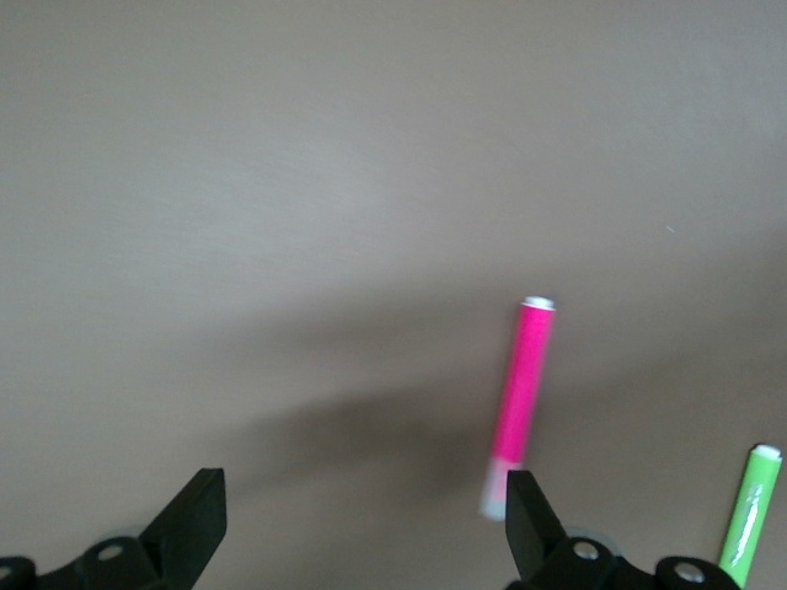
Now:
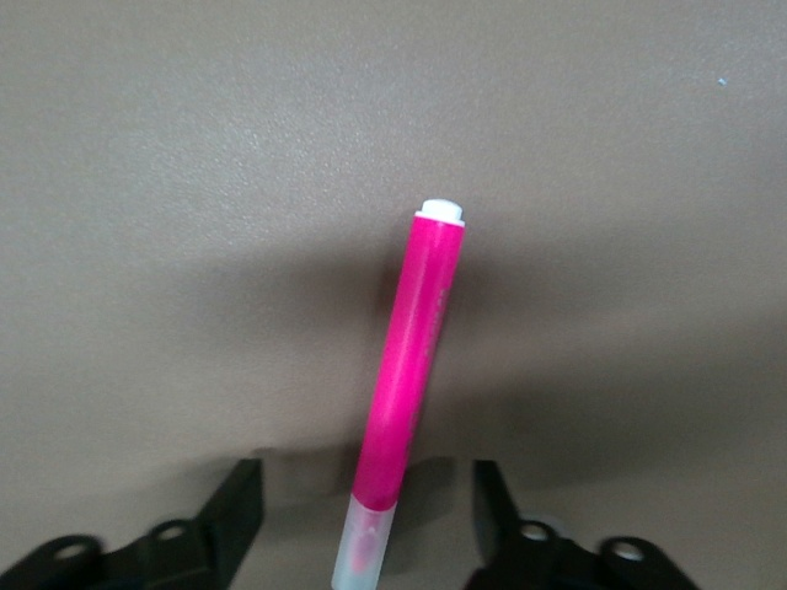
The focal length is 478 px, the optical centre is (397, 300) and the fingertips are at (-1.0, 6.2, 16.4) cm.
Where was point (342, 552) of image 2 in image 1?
[489, 486]
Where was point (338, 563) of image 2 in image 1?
[486, 492]
